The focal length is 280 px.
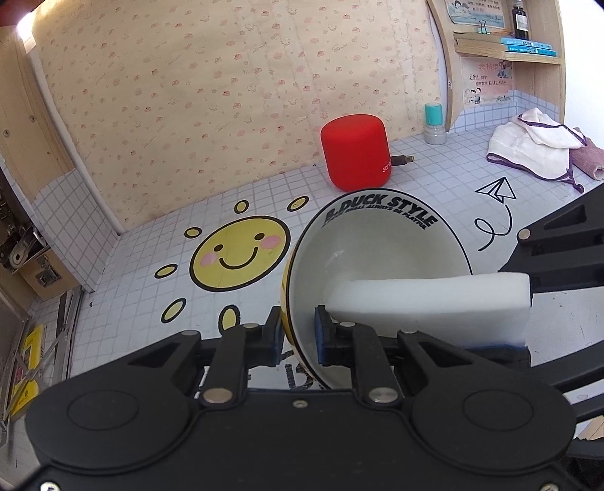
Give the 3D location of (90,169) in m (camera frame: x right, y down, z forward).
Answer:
(-0.330, -0.122, 0.338)

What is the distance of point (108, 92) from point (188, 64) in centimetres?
12.2

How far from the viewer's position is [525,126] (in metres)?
0.295

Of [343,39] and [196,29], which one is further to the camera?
[343,39]

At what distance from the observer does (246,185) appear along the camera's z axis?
1.383ft

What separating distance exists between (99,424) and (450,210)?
0.308m

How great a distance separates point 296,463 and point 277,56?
39.6 centimetres

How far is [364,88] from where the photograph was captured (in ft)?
1.163

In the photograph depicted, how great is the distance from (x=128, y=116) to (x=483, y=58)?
0.562 m

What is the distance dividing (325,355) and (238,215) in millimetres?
286

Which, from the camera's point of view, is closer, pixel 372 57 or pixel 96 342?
pixel 96 342

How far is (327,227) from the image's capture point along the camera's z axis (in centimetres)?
14.6

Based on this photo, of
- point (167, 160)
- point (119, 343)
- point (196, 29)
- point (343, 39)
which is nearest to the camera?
point (119, 343)

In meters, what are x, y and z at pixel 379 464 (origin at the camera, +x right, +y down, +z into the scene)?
(0.014, 0.038, 0.037)

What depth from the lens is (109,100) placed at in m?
0.283

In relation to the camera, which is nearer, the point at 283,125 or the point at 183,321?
the point at 183,321

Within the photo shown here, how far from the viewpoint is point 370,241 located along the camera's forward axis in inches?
6.38

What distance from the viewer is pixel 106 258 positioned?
36.5cm

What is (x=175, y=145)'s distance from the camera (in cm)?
35.8

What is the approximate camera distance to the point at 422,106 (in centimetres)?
38.4

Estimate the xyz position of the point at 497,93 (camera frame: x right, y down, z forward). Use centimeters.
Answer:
(35.7, -27.8, 35.5)

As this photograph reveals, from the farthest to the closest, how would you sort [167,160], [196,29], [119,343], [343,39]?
[167,160] → [343,39] → [196,29] → [119,343]

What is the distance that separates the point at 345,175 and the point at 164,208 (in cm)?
29.3
